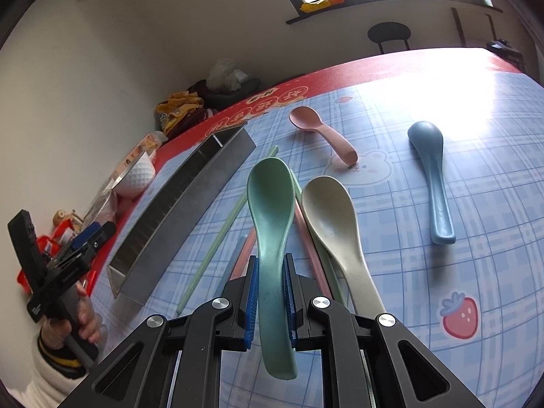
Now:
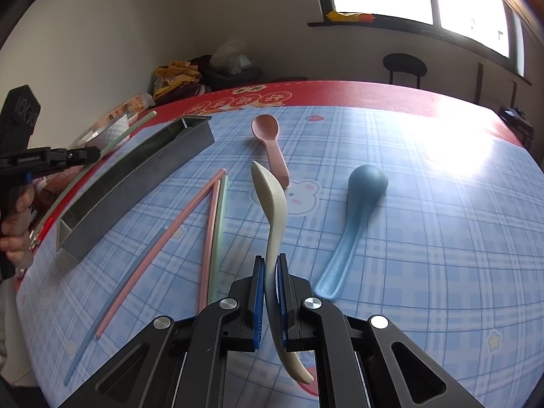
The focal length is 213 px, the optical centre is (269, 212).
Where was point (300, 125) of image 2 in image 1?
[334, 108]
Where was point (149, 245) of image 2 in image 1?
[231, 260]
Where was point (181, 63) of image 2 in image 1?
[180, 94]
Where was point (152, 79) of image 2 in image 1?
[157, 117]
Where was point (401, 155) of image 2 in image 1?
[436, 109]
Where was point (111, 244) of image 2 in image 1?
[179, 275]
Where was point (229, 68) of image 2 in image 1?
[228, 86]
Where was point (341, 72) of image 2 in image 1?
[333, 59]
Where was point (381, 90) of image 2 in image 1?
[385, 61]
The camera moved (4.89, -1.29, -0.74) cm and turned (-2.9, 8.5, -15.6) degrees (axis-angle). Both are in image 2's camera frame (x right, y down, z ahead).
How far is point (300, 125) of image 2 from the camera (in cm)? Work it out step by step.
In image 1: (334, 108)
Lens distortion: too large to triangulate
Depth ≈ 28.8 cm
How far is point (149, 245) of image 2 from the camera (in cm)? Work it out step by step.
In image 1: (231, 260)
Lens distortion: too large to triangulate
Depth ≈ 18.2 cm
